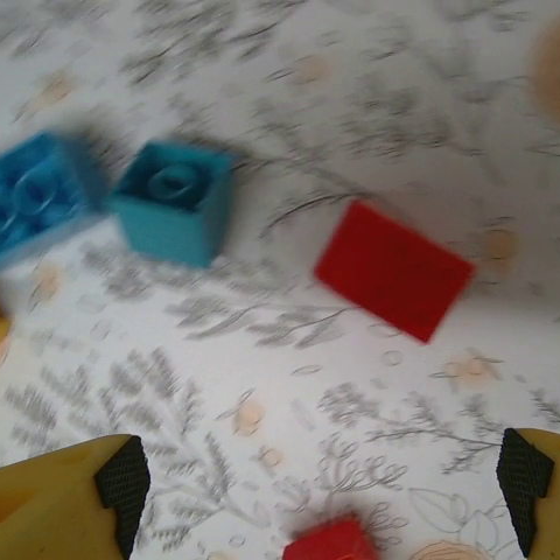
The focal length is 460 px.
**How far is the red block at 377,263 from my fingertips?**
roughly 2.9 inches

**does the light blue lego at 169,201 fall within 3 inches of gripper tips
Return a boolean.**
false

